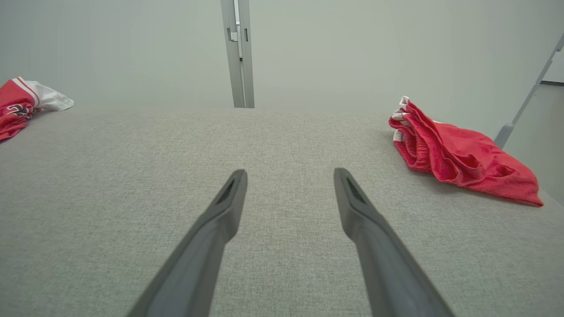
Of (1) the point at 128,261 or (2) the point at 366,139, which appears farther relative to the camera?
(2) the point at 366,139

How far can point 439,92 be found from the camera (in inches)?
28.45

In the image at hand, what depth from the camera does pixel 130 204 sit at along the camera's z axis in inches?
9.29

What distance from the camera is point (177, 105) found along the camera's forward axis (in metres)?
0.81

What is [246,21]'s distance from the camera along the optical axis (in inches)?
25.62

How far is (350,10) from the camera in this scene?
618mm

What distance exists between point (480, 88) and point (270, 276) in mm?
911

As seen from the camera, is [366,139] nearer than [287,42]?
Yes

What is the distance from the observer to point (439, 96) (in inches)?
28.71

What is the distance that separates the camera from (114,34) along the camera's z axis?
2.256ft

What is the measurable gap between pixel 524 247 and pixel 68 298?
0.42 metres

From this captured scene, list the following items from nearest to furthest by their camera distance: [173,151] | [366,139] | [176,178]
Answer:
[176,178] < [173,151] < [366,139]

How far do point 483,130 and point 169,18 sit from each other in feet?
3.74

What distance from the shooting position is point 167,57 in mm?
721

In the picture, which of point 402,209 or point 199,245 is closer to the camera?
point 199,245

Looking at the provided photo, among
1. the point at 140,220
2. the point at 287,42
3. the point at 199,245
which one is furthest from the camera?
the point at 287,42

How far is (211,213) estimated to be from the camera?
0.266ft

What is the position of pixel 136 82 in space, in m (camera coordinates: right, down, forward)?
(-0.520, -0.270, 0.772)

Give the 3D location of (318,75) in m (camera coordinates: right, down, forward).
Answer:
(0.124, -0.272, 0.722)

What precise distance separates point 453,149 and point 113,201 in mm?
409

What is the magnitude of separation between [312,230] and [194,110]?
0.37m

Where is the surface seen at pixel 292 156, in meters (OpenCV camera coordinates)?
(0.016, -0.002, 0.312)

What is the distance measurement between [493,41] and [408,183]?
705 millimetres
